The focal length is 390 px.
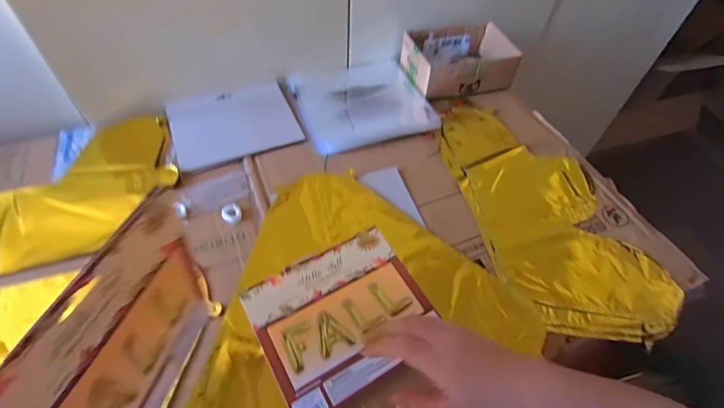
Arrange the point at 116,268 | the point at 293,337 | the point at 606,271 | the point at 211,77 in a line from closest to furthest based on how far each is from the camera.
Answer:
the point at 116,268 → the point at 293,337 → the point at 606,271 → the point at 211,77

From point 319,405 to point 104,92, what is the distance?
567 mm

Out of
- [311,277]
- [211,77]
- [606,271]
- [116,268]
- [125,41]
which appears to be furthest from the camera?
[211,77]

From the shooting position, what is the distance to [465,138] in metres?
0.684

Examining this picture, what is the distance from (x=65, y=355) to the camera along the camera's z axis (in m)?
0.221

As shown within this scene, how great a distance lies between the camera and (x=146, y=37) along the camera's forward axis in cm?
61.3

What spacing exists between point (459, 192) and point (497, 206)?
6.3cm

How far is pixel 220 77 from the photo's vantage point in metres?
0.685

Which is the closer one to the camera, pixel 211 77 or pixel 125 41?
pixel 125 41

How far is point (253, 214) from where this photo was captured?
0.553 metres

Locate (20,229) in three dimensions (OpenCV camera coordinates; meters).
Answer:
(-0.452, 0.033, 0.517)

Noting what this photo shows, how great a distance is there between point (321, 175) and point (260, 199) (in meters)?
0.096

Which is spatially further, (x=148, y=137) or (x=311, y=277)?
(x=148, y=137)

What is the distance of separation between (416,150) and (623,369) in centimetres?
63.5

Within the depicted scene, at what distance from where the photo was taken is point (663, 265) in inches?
21.63

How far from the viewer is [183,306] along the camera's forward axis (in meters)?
0.341

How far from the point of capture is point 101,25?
57.6 centimetres

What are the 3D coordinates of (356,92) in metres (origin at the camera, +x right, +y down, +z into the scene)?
(-0.009, -0.200, 0.700)

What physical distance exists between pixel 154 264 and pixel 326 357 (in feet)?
0.726

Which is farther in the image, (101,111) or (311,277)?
(101,111)

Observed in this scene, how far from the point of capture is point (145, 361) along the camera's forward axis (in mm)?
294

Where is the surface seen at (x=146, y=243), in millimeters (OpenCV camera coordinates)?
(-153, 28, 278)

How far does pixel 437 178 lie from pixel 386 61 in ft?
1.089
